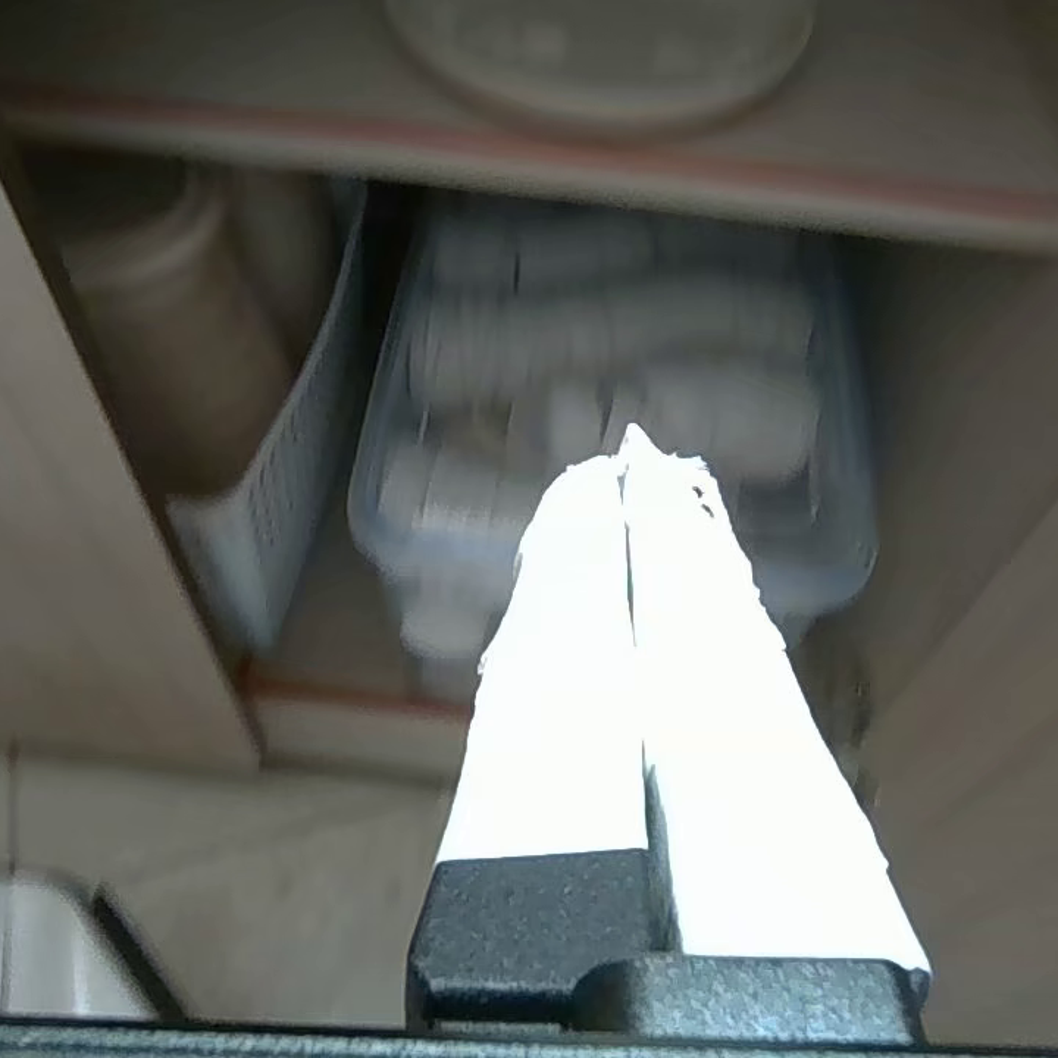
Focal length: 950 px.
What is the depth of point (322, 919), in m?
0.686
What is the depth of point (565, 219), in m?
0.703
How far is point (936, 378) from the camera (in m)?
0.536
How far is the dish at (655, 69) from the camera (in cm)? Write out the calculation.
Physical size ≈ 16.7 cm
Edge pixels: (423, 69), (792, 69)
Size in the image = 792 - 423 = 369 px
Distance from the camera = focal length × physical size / size in the image = 950 × 16.7 / 369 = 43.0 cm
